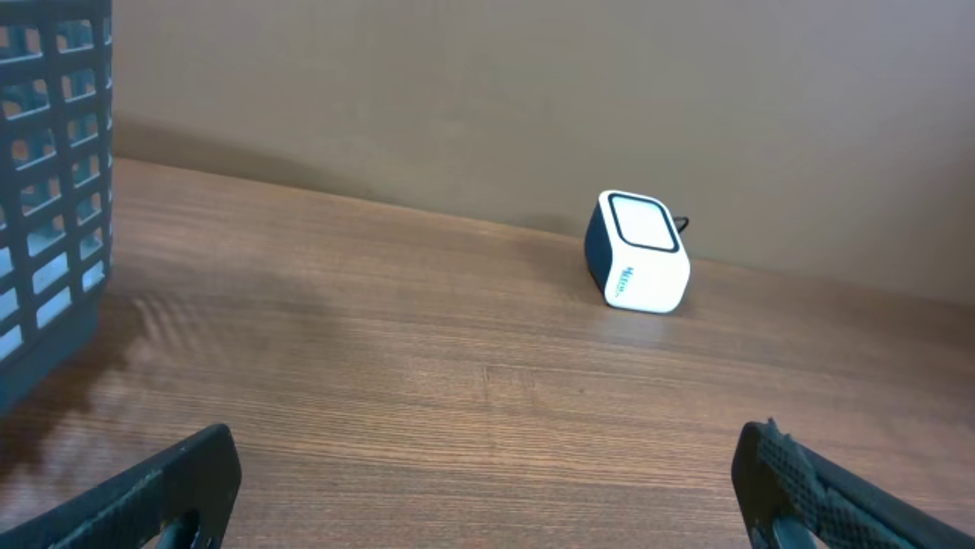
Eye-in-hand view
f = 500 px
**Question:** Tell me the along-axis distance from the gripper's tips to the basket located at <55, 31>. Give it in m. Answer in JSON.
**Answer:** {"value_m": 0.173}

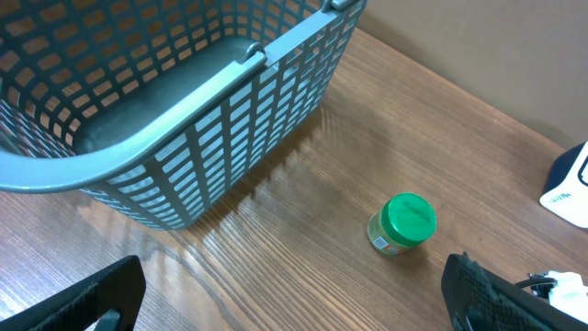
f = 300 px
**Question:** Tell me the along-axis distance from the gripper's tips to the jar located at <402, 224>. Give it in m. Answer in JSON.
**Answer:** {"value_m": 0.234}

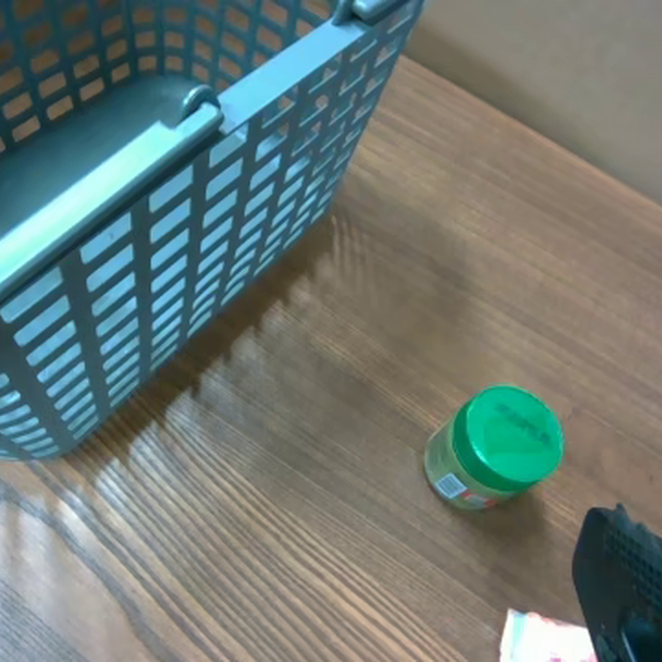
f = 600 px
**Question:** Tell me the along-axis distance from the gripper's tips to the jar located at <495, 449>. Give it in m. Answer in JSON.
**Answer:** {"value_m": 0.234}

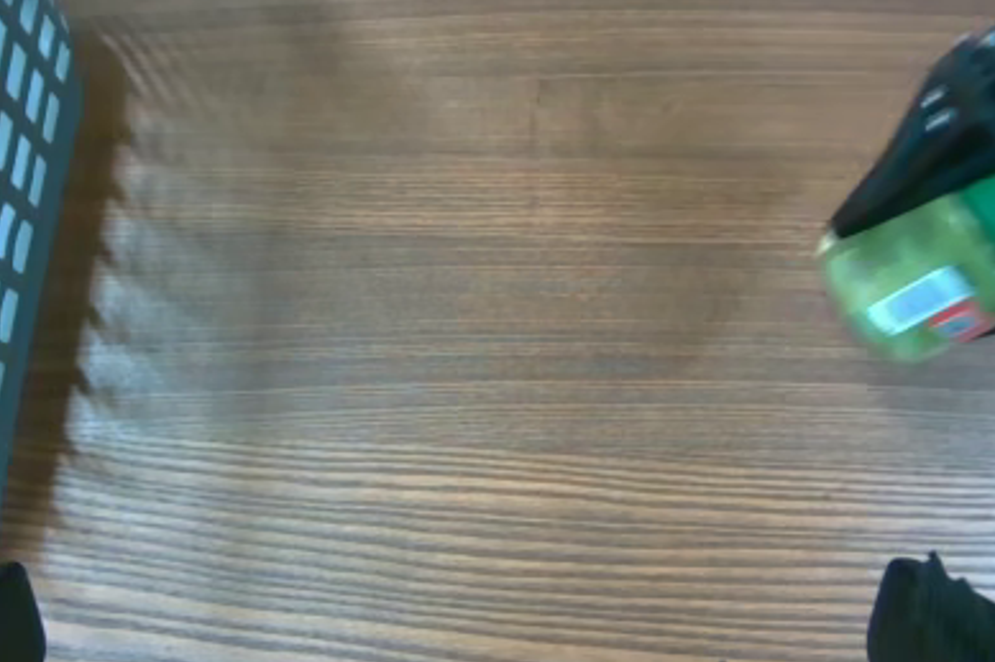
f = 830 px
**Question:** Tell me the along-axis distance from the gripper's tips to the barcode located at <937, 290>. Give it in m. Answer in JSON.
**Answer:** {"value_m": 0.215}

